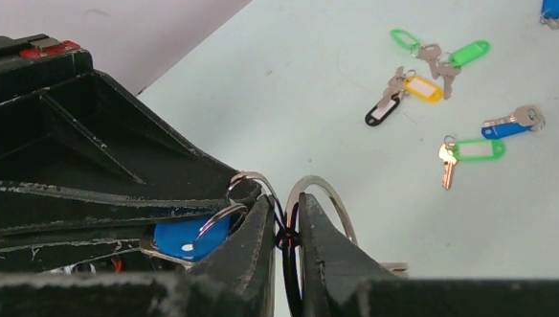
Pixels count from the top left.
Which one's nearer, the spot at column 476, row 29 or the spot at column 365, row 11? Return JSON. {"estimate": "spot at column 476, row 29"}
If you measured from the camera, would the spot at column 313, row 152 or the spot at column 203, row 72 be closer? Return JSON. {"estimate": "spot at column 313, row 152"}
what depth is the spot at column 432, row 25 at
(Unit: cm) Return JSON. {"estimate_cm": 51.4}
